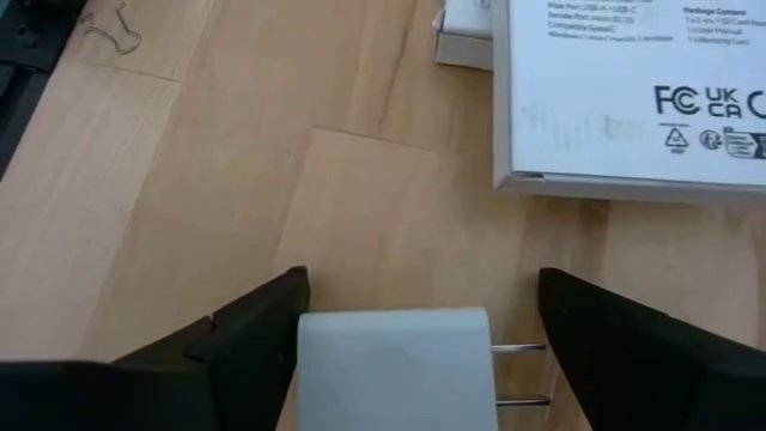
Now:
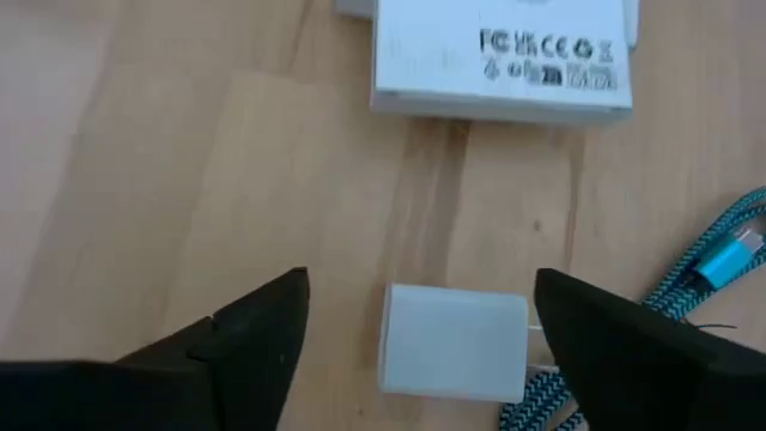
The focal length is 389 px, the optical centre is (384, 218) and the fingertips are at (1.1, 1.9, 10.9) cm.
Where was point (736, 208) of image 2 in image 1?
out of view
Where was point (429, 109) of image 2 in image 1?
[582, 191]
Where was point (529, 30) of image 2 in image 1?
[727, 86]
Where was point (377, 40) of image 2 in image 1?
[511, 106]
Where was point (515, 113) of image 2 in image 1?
[710, 196]
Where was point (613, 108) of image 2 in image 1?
out of view
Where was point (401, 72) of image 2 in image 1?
[547, 146]
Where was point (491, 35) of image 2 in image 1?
[671, 94]
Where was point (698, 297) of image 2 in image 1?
out of view
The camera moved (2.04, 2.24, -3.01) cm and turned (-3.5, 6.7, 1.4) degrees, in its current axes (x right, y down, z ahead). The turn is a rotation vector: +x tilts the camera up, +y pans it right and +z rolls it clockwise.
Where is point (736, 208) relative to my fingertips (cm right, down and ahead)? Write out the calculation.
Match in image 1: out of view, so can't triangulate
Estimated depth: about 15.3 cm
Right of the camera: about 14.0 cm
Down from the camera: about -0.4 cm
Offset = (right, down, depth) - fingertips = (14.0, -0.4, 15.3) - (1.1, 1.9, 10.9) = (12.9, -2.3, 4.4) cm
If I closed now, would that point be between the fingertips? no
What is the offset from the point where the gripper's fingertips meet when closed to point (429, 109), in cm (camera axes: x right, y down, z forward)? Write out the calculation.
Match in image 1: (582, 191)
Lens distortion: small
Corrected for the turn = (582, 191) rotated by (3.5, -6.7, -1.4) degrees = (528, 165)
Parallax in x = 528 - 429 = 99 px
Pixels from centre = 528 - 384 = 144 px
Depth = (focal length * move right - pixels from centre * move ahead) / parallax = (389 * 2.04 - 144 * (-3.01)) / 99 = (793.56 - (-433.44)) / 99 = 1227 / 99 = 12.4 cm
Right of the camera = (x - centre x) * depth / focal length = (429 - 384) * 12.4 / 389 = 1.4 cm
Down from the camera = (y - centre y) * depth / focal length = (109 - 218) * 12.4 / 389 = -3.5 cm
Offset = (right, down, depth) - fingertips = (1.4, -3.5, 12.4) - (1.1, 1.9, 10.9) = (0.3, -5.4, 1.5) cm
If I closed now, would that point be between the fingertips? no
